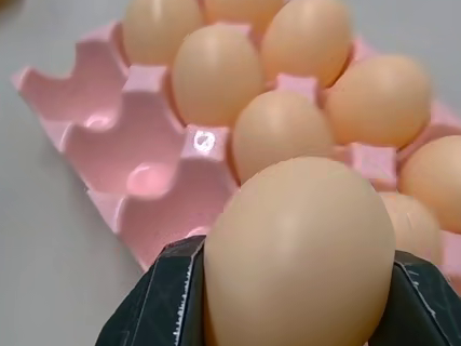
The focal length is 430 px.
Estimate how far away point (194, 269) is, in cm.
7.7
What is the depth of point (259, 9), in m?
0.209
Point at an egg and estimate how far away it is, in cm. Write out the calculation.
Pixel: (300, 273)
Edge pixels: (205, 275), (391, 275)
Span in the image = 391 - 205 = 186 px
Real span ≈ 3.4 cm
Depth = focal length * real span / span in the image = 430 * 3.4 / 186 = 7.9 cm
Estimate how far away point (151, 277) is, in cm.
7.4
